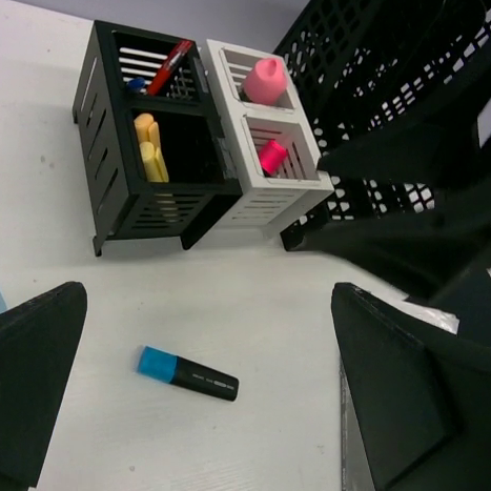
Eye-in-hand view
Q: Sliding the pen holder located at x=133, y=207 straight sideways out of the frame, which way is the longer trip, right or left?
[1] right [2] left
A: 1
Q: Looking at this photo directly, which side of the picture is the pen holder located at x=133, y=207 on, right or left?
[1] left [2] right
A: 1
